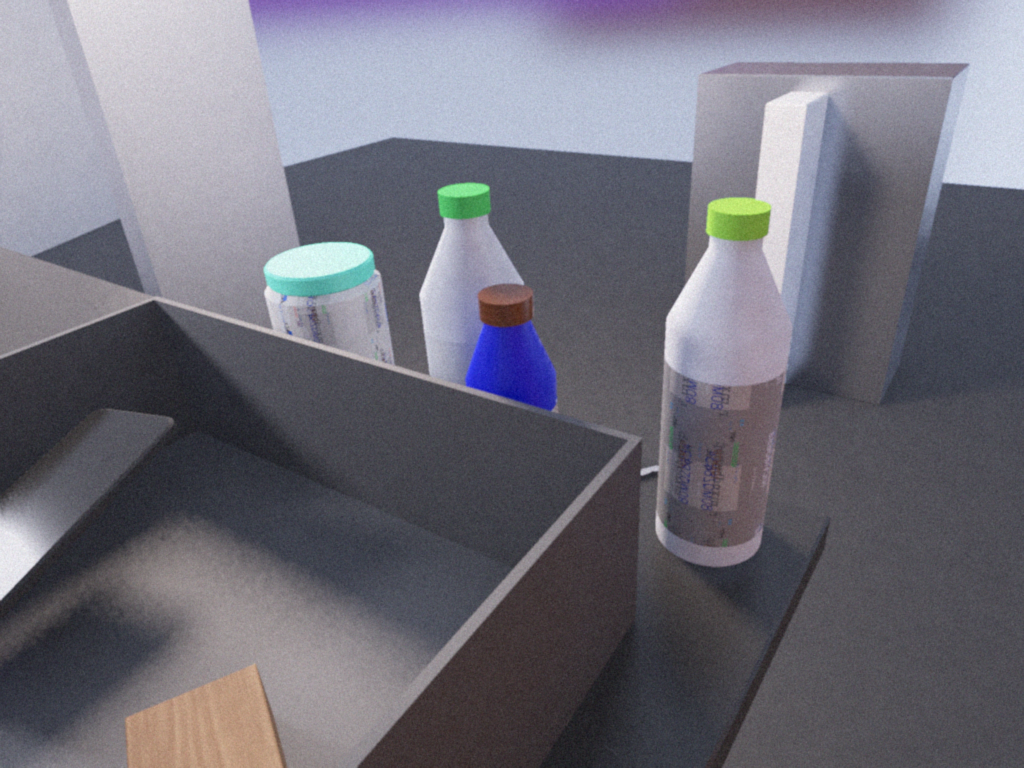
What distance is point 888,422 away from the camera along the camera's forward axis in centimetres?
198.9

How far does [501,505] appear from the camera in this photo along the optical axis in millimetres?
411

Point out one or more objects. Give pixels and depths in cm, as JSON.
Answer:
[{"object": "bottle", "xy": [722, 393], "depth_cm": 36.9}]

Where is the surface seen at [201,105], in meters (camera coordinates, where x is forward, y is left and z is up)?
(1.959, 0.855, 0.767)

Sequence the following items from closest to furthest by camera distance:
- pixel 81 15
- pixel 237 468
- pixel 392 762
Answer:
pixel 392 762 → pixel 237 468 → pixel 81 15

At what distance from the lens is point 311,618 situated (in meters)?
0.405

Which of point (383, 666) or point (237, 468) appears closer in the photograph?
point (383, 666)

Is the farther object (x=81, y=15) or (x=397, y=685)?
(x=81, y=15)

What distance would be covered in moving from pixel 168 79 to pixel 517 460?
1932 millimetres

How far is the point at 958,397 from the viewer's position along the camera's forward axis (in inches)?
81.90

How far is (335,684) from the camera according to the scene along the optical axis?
0.365m

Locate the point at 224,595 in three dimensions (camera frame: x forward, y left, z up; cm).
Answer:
(42.5, 17.2, -12.6)

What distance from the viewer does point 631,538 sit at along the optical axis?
1.174 ft

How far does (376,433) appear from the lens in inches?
17.67

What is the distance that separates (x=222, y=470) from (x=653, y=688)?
353mm

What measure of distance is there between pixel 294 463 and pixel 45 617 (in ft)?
0.572

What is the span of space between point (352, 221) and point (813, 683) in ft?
11.375

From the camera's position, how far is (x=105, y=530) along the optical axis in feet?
1.588
